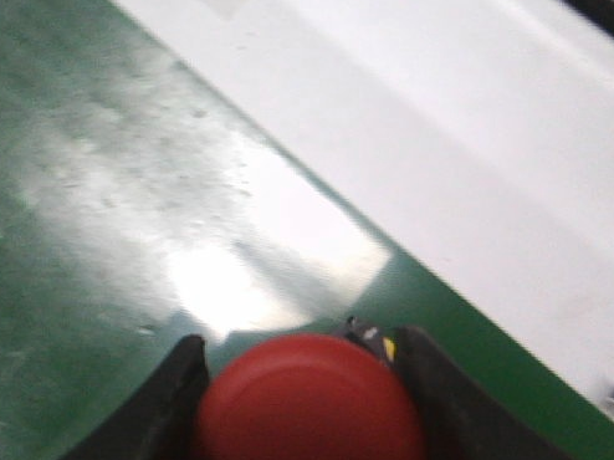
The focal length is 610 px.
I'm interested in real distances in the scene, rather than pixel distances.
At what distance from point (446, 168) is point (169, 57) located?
0.140m

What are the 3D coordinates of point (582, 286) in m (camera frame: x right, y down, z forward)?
(0.125, 0.026, 0.284)

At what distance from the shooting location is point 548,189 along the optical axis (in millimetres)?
292

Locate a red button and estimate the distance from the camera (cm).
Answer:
(310,425), 9.2 cm

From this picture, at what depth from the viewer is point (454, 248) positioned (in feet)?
0.935

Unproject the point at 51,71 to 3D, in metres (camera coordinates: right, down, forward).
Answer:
(-0.093, -0.058, 0.220)

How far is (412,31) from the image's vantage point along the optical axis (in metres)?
0.304

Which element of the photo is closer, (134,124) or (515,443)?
(515,443)

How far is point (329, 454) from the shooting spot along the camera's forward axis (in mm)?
91

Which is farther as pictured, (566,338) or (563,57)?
(563,57)

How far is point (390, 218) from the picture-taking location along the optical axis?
0.287 m

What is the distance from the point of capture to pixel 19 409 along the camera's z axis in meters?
0.198

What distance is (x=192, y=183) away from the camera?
0.702ft

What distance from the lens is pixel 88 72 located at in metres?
0.221

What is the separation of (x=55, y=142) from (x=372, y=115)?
0.147 metres

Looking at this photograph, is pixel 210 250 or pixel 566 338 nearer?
pixel 210 250

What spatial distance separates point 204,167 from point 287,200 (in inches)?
1.26
